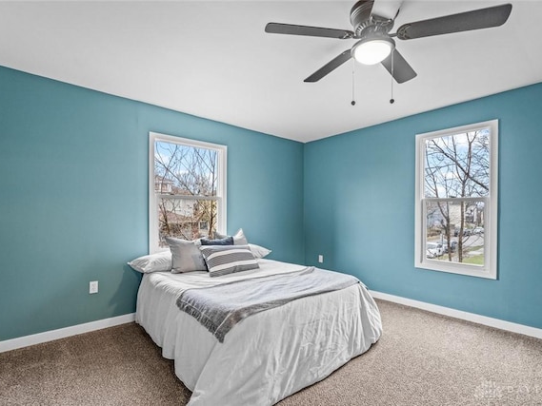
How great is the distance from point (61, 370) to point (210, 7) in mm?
2816

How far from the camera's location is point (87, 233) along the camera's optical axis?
2.93m

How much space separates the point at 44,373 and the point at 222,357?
1524mm

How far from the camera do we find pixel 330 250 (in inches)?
185

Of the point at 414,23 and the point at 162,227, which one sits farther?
the point at 162,227

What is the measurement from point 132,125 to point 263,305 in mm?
2513

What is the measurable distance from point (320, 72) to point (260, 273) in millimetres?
1898

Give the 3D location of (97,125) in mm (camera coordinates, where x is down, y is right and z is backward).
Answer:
(-794, -1781, -3016)

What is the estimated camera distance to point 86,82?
9.29 feet

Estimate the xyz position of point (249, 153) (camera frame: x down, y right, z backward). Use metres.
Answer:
(-0.74, -0.33, -4.37)

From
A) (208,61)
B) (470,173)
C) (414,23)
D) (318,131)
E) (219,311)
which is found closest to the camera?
(414,23)

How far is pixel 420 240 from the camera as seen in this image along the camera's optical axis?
3645 mm

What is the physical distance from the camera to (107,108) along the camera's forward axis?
3079 mm

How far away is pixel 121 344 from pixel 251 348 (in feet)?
5.14

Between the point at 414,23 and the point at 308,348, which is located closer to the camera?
the point at 414,23

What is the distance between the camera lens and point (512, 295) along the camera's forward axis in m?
2.91

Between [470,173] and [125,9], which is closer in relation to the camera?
[125,9]

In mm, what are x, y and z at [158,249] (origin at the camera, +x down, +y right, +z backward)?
(543, -1306, -3403)

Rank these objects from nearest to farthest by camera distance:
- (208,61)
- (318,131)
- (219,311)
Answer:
(219,311) < (208,61) < (318,131)

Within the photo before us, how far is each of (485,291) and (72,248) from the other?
4.27 metres

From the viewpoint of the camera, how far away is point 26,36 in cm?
214

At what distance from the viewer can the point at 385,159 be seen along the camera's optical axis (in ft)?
13.2

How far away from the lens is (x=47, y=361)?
2.36 metres
